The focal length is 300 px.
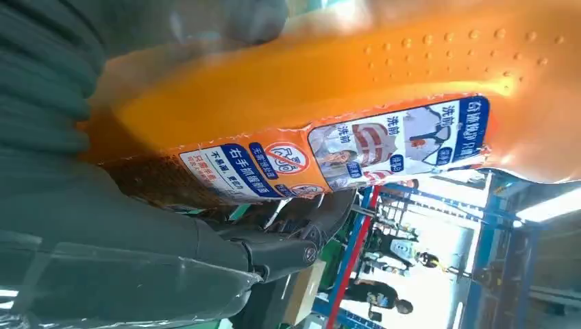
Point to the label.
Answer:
(336, 154)

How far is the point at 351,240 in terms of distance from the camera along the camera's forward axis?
2.42 meters
